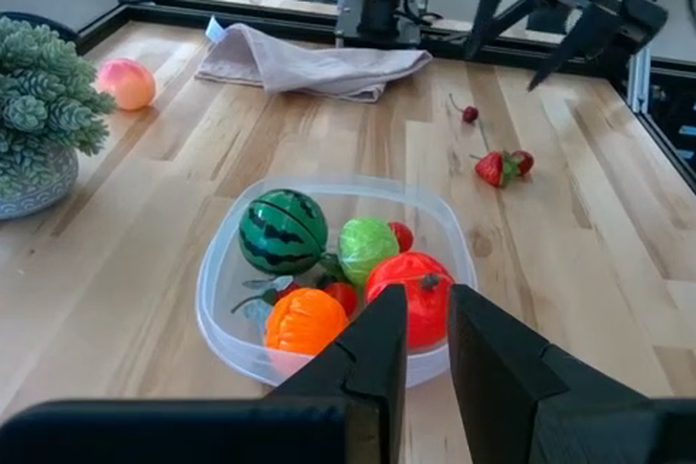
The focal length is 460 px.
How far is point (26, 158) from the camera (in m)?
0.31
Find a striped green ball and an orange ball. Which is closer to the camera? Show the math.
Striped green ball: pixel (283, 230), depth: about 30.5 cm
Orange ball: pixel (125, 81), depth: about 48.2 cm
Compare the depths: 30.5 < 48.2
Closer to the camera: striped green ball
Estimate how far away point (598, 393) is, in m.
0.06
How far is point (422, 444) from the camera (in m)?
0.26
